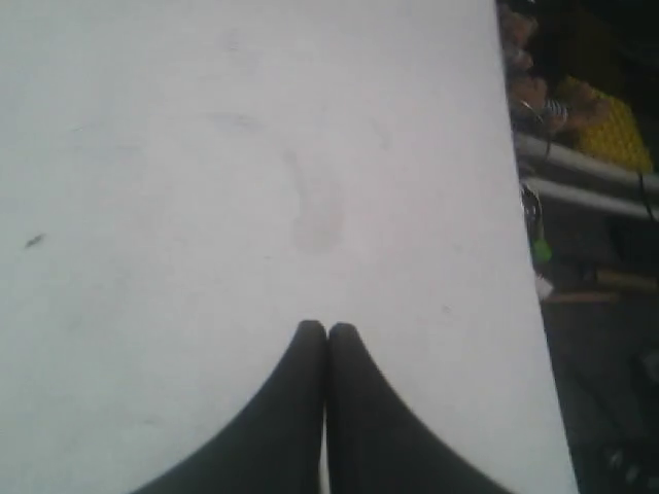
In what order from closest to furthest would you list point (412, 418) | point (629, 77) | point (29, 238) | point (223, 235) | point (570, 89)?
point (412, 418) → point (29, 238) → point (223, 235) → point (570, 89) → point (629, 77)

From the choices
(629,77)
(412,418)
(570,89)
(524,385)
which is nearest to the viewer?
(412,418)

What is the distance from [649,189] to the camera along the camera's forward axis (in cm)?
158.7

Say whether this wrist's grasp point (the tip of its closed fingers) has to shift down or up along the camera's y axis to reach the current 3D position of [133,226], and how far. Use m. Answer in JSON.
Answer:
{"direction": "up", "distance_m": 0.031}

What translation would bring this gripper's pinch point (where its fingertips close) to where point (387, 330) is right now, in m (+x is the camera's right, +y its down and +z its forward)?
(0.029, 0.019, 0.127)

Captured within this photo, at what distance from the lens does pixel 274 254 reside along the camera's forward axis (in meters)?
0.241

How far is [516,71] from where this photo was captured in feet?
4.713

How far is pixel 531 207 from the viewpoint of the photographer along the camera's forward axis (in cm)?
117.8

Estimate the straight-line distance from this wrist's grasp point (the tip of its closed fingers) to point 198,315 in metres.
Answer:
0.110

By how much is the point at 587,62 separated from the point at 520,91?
0.484 metres

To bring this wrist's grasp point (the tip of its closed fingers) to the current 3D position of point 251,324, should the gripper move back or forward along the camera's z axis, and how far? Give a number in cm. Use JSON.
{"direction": "forward", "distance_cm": 10.3}

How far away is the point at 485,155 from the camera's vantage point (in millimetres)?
333

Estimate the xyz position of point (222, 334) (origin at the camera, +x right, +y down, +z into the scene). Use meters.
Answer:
(-0.045, 0.047, 0.216)

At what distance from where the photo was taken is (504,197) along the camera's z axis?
32.3 centimetres

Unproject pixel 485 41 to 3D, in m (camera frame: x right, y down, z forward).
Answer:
(0.120, -0.141, 0.390)

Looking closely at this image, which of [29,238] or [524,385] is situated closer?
[29,238]

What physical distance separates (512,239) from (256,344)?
0.569 ft

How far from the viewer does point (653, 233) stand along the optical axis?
1.643m

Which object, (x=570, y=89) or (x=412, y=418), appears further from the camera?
(x=570, y=89)

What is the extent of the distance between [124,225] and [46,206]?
30mm

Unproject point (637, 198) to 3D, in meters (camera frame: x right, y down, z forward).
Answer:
(0.949, -0.085, 1.573)

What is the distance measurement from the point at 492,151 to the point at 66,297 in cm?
26.4

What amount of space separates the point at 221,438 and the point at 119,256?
0.527 feet

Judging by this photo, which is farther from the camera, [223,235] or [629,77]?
[629,77]

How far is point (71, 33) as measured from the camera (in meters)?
0.247

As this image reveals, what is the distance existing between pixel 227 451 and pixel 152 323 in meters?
0.152

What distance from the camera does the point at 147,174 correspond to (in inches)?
9.17
